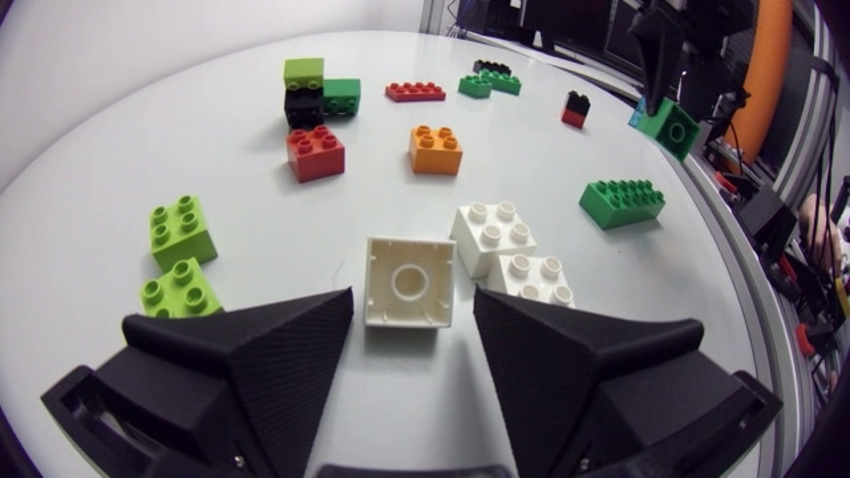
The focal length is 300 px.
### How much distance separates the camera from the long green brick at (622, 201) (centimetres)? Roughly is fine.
18 cm

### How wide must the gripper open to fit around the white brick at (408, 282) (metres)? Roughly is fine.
0.03 m

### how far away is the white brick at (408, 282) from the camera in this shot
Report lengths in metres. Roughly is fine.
0.11 m

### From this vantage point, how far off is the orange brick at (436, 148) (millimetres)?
194 mm

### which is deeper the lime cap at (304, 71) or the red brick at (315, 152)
the lime cap

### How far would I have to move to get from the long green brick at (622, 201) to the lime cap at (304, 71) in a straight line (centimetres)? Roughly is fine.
26 cm

